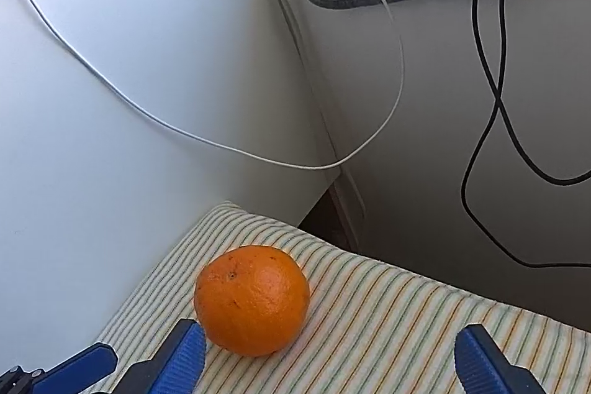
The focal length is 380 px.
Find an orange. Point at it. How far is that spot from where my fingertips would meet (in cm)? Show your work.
Where the fingertips would meet: pixel (330, 331), depth ≈ 12.9 cm
Orange: pixel (250, 294), depth ≈ 20.4 cm
Forward = object depth − fingertip depth = 20.4 − 12.9 = 7.5 cm
Right of the fingertips ≈ -4.3 cm
Down from the fingertips ≈ 0.1 cm
Distance = √(forward² + right² + down²) = √(7.5² + (-4.3)² + 0.1²) = 8.6 cm
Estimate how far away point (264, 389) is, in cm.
21.4
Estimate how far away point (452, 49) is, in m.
0.282
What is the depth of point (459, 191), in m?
0.397
